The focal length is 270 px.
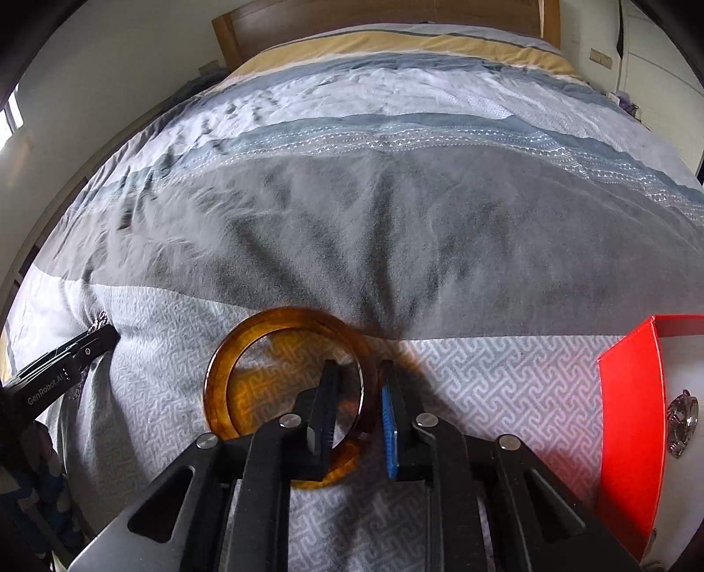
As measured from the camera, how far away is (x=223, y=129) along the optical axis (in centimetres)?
32.9

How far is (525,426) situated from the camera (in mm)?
75

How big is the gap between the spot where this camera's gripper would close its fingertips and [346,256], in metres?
0.058

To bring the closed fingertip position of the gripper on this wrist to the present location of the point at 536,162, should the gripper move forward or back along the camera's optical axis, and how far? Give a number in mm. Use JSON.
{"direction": "forward", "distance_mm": 28}

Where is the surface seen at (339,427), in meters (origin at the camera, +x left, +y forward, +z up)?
(0.006, 0.088, -0.044)

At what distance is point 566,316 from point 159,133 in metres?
1.067

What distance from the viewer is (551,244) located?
11.3 centimetres

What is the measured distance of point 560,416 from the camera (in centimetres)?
7.2

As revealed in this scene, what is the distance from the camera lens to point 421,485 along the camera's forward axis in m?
0.074

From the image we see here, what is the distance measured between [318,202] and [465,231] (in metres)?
0.088

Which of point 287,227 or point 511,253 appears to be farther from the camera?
point 287,227

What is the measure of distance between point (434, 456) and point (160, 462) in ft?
0.397

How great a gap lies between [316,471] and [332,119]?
0.317 m

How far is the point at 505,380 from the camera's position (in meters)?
0.085

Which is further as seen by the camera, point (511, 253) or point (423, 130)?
point (423, 130)

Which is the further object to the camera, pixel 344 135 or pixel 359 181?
pixel 344 135

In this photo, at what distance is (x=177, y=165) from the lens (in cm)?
28.3

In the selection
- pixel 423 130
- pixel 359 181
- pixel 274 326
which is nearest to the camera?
pixel 274 326

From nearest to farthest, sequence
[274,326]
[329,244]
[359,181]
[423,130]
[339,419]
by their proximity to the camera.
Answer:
[339,419] → [274,326] → [329,244] → [359,181] → [423,130]

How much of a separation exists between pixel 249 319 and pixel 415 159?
0.154 m

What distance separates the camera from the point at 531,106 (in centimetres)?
24.5

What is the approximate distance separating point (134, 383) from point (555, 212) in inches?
10.35

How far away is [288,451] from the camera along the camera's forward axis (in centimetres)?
6.5

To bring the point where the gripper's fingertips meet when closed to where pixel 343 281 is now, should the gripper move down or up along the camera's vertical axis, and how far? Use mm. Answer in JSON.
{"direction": "up", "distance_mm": 45}

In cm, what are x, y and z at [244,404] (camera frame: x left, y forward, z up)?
(4.7, 9.9, -4.3)

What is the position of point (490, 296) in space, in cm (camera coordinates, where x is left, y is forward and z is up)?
(-5.6, 10.4, 0.2)

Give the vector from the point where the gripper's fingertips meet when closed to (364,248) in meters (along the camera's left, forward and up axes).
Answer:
(-0.002, 0.001, 0.062)
